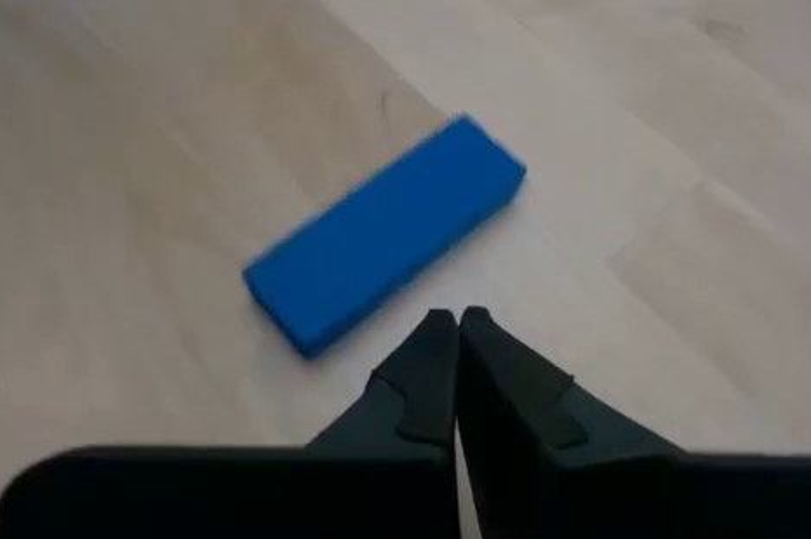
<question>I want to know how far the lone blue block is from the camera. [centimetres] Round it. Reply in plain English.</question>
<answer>It's about 13 centimetres away.</answer>
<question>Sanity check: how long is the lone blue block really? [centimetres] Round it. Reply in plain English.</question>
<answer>I make the lone blue block about 7 centimetres.</answer>
